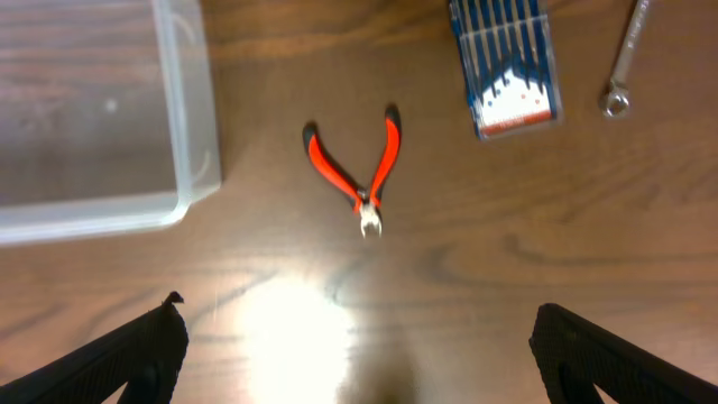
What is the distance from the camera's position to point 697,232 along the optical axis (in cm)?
33.2

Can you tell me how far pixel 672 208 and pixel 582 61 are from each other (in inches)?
6.24

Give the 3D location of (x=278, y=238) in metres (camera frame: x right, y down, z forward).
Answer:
(-0.069, 0.034, 0.325)

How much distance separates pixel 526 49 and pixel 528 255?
0.180 m

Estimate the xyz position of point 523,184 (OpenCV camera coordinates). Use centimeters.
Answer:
(14.9, -1.4, 32.3)

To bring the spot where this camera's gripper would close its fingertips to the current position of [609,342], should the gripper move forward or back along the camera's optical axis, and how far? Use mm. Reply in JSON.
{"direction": "back", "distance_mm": 24}

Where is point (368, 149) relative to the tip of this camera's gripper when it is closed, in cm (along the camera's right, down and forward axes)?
(1.1, -7.9, 22.2)

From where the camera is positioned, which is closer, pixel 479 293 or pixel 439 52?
pixel 439 52

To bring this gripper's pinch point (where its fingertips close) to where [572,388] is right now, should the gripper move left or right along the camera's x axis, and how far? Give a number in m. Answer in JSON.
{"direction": "right", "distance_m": 0.048}

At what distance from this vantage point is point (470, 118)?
31.5 cm

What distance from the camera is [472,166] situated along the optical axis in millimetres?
320

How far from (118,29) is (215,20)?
3.20 inches

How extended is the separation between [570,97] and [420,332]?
0.249 meters

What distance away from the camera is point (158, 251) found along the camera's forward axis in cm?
32.4

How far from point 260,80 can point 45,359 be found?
32.5 centimetres

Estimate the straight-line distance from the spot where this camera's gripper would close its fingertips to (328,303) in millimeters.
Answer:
247

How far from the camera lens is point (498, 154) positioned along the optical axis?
0.319 m

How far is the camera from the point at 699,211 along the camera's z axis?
32.9 centimetres

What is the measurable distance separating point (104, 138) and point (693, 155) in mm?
519

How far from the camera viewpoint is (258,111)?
31.1cm

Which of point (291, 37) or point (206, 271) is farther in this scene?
point (206, 271)

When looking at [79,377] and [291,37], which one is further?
[291,37]

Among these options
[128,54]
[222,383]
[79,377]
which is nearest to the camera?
[79,377]

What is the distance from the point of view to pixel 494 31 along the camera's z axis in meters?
0.305

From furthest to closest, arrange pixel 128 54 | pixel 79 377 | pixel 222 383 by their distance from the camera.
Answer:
pixel 222 383 > pixel 128 54 > pixel 79 377

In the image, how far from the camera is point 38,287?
326mm

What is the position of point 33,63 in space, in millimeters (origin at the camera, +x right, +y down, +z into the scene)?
(-270, -114, 302)
